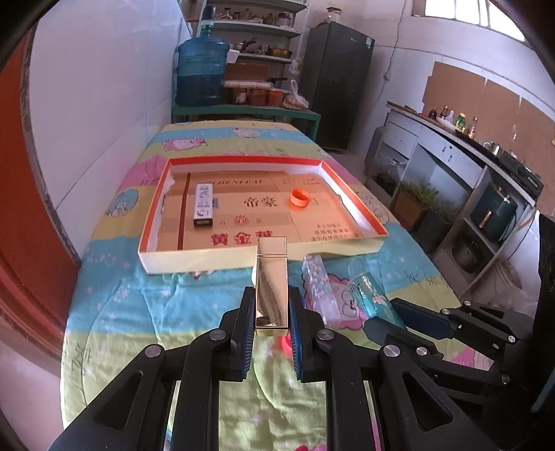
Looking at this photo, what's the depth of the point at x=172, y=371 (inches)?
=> approximately 2.4in
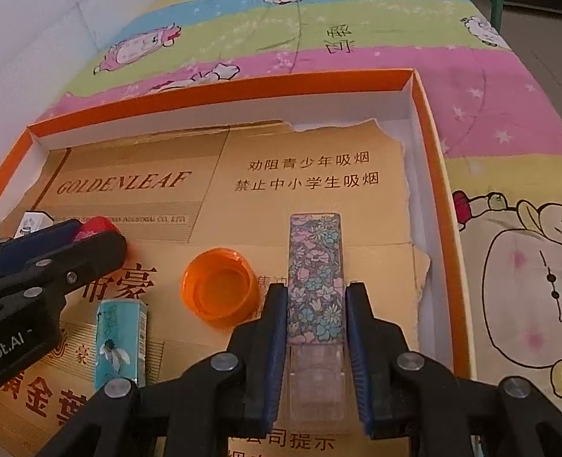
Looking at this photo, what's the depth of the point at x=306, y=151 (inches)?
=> approximately 7.3in
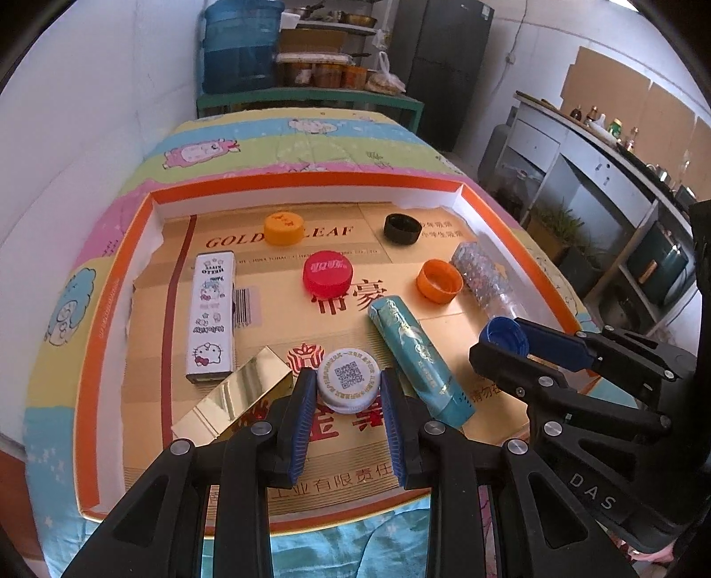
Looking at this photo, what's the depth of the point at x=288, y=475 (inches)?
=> approximately 2.5in
